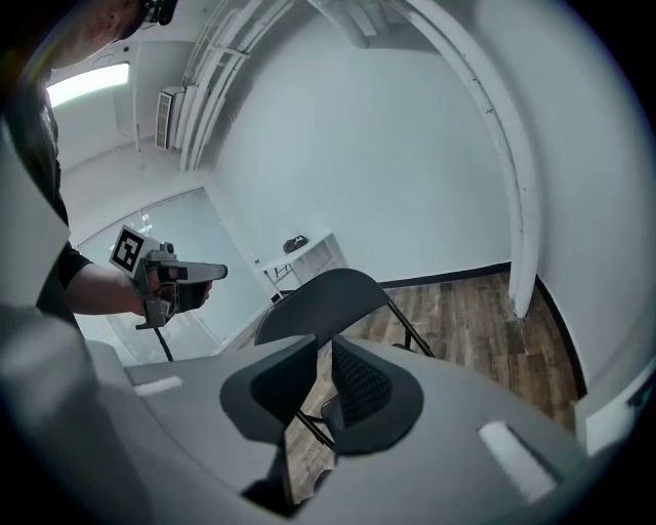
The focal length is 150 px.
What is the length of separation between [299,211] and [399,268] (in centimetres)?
117.7

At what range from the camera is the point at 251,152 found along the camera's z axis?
156.6 cm

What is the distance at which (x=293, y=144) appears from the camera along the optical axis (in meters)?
1.271

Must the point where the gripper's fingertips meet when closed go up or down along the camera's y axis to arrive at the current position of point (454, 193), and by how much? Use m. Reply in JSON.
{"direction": "up", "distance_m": 0.520}

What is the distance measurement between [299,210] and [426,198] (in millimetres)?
1219

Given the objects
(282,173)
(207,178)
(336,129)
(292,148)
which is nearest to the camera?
(336,129)

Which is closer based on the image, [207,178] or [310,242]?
[310,242]

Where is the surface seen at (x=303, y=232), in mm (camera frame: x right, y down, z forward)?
(-248, -327, 1766)

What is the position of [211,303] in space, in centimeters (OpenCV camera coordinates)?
(-177.9, 66.4, 207.7)

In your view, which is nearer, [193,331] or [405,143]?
[405,143]

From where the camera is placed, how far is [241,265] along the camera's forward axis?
2.518m

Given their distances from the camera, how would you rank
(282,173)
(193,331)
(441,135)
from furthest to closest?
(193,331) → (282,173) → (441,135)

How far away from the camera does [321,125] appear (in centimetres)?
106.2

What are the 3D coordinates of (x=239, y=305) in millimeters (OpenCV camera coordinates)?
(-1461, 755, 2397)

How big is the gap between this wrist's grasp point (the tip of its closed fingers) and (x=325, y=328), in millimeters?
381

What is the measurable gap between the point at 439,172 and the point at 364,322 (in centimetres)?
131.3

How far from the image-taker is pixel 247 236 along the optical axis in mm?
2443

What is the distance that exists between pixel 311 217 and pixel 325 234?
23.5 centimetres

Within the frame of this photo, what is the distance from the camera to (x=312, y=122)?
1079mm

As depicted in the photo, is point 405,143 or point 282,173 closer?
point 405,143

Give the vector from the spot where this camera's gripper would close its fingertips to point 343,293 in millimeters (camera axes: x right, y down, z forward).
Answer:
(66, 54, 385)

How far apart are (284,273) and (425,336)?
5.688ft

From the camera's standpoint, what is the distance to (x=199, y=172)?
6.632ft

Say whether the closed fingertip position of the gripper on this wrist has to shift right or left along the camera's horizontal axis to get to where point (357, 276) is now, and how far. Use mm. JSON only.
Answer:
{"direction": "right", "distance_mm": 113}

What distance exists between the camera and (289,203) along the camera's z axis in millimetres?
1662

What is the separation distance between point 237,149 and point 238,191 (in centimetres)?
60.7

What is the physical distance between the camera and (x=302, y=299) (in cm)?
47.6
